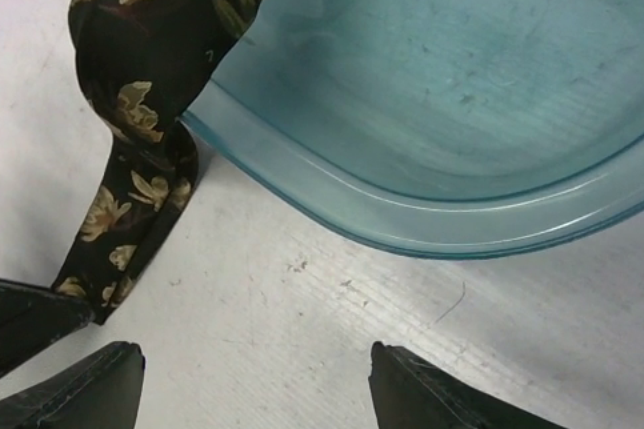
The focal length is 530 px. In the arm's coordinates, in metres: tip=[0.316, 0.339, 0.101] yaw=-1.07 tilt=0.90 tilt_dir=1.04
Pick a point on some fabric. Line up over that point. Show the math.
Fabric: pixel (160, 12)
Spot straight below the gripper: (369, 282)
Gap right in the picture ≈ -0.040 m
Gap up in the picture ≈ 0.095 m
Picture right, in the arm's axes = (cos(yaw), sin(yaw)) = (cos(-1.07), sin(-1.07)) = (0.480, -0.877)
Picture up, in the arm's axes = (-sin(yaw), cos(yaw)) = (0.877, 0.480)
Move = gap right × picture right + gap up × picture up = -0.040 × (0.480, -0.877) + 0.095 × (0.877, 0.480) = (0.064, 0.081) m
Target = tip + move = (0.316, 0.339) + (0.064, 0.081) = (0.380, 0.420) m
Distance to move = √(0.064² + 0.081²) = 0.103 m
Lined up already (within 0.02 m)? 0.103 ≥ 0.02, so no
